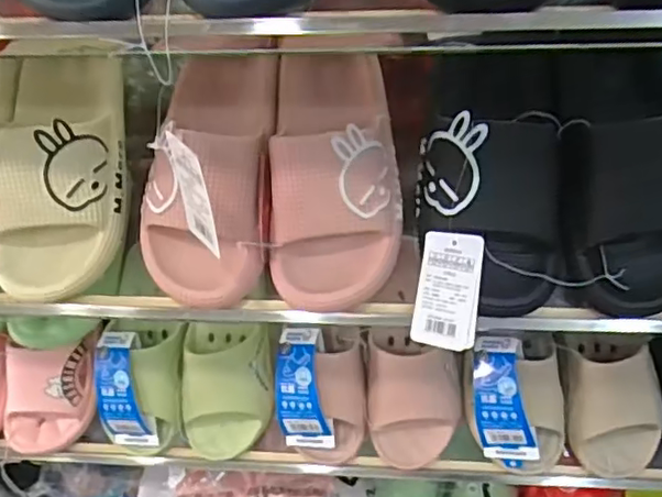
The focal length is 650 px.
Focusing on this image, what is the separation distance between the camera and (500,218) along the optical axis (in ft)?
1.805

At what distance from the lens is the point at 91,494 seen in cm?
91.8

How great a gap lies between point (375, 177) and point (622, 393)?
14.07 inches

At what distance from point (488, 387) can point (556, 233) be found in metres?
0.226

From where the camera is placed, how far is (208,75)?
597 millimetres

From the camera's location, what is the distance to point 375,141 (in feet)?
1.727

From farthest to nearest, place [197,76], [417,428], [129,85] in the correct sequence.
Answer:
[129,85], [417,428], [197,76]

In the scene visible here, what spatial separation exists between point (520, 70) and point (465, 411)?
37.3cm

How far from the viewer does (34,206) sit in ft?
1.818

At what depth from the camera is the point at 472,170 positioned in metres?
0.502

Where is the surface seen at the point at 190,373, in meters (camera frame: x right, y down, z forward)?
(-0.154, 0.137, 0.721)

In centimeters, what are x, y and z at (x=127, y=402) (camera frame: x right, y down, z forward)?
(-22.4, 17.0, 71.9)

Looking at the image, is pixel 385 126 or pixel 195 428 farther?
pixel 195 428

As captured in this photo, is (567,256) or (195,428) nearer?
(567,256)

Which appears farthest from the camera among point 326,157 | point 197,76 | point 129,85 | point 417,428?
point 129,85

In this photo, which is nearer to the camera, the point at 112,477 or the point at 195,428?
the point at 195,428

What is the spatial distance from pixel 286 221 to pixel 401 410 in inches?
11.27

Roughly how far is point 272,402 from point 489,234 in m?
0.335

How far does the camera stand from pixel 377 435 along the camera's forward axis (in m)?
0.712

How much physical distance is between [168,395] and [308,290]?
0.282m

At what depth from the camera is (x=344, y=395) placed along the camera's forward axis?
710 millimetres

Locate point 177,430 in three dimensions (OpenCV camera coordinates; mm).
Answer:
(-176, 209, 752)

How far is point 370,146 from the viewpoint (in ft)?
1.714
